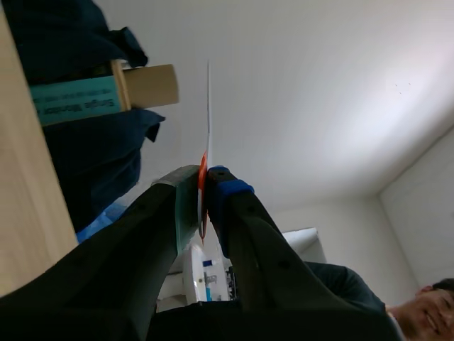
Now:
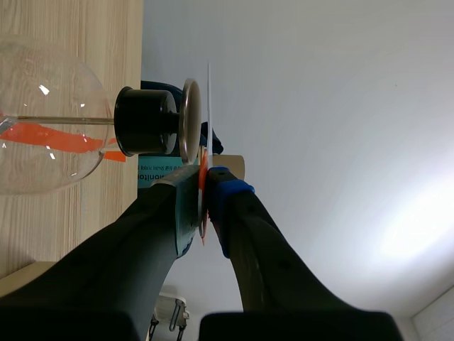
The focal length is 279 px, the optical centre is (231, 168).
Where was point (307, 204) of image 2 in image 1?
[271, 107]
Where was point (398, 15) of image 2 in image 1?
out of view
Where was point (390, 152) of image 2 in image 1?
[354, 36]
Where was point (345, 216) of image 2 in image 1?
[311, 114]
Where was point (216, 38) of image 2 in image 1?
out of view
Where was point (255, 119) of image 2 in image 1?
[195, 16]
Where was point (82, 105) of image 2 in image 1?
out of view
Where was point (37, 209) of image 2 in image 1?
out of view
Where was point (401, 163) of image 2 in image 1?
[366, 48]
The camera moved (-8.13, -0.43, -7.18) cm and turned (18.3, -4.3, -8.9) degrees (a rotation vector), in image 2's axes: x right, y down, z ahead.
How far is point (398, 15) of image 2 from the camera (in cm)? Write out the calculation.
In image 1: out of view, so can't triangulate
Estimated depth ≈ 80.2 cm
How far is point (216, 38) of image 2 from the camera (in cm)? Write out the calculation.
In image 1: out of view, so can't triangulate
Estimated depth ≈ 85.2 cm
